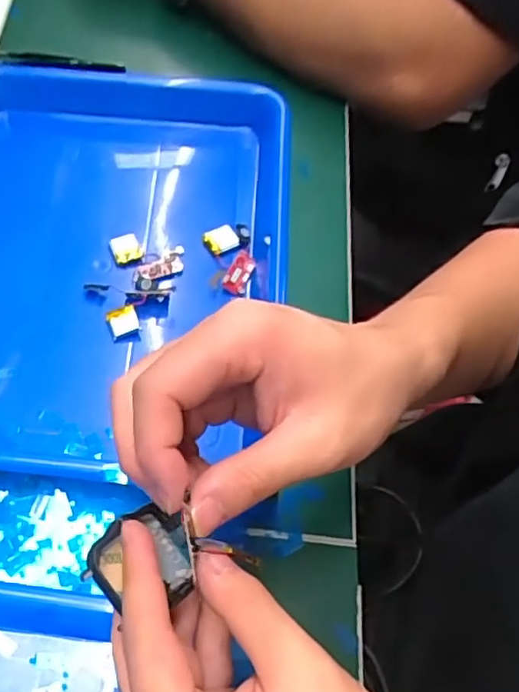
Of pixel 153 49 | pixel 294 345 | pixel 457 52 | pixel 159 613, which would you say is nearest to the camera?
pixel 159 613

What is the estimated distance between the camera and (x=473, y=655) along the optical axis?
12.87 inches

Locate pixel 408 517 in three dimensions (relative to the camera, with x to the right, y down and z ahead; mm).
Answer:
(98, 123, 420)

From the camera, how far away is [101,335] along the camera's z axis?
392 mm

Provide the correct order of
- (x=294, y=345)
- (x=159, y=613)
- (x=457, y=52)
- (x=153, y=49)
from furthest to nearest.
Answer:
(x=153, y=49)
(x=457, y=52)
(x=294, y=345)
(x=159, y=613)

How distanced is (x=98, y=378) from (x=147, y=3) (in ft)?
1.253

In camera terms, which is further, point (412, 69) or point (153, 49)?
point (153, 49)

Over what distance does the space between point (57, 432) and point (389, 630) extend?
252mm

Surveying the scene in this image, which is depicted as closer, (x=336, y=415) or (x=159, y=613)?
(x=159, y=613)

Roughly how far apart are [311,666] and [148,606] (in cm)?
5.6

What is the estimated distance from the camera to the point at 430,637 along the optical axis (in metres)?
0.361

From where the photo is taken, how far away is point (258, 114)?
0.508 meters

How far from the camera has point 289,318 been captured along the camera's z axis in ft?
0.748

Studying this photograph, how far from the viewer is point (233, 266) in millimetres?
428

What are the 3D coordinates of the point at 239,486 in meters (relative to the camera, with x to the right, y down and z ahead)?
(-0.009, 0.054, 0.215)

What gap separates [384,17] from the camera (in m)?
0.496

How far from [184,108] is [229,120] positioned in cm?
3.6

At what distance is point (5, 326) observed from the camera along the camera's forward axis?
0.388 metres

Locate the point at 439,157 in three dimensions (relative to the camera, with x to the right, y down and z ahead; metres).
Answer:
(0.160, -0.167, 0.676)

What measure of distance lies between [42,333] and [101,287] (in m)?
0.050

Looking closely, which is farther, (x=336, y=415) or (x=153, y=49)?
(x=153, y=49)

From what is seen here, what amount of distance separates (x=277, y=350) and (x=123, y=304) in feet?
0.685

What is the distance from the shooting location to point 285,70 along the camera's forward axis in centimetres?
55.0
